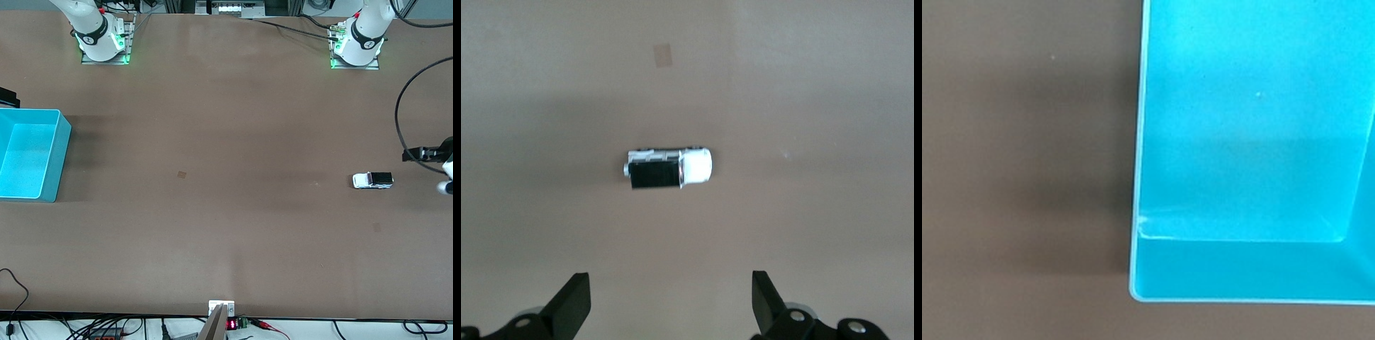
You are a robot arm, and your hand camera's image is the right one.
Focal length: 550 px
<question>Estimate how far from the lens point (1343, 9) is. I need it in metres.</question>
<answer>Estimated at 0.505 metres.</answer>
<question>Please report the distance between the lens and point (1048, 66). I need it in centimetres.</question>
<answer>It's roughly 49.6 centimetres from the lens.</answer>
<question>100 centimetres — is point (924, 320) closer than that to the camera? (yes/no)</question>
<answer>yes</answer>
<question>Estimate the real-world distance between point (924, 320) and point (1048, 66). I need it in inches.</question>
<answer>Somewhere around 12.3 inches.</answer>
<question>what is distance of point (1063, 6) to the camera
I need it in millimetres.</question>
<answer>481 millimetres from the camera.</answer>
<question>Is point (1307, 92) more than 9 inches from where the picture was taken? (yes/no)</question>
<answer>yes</answer>
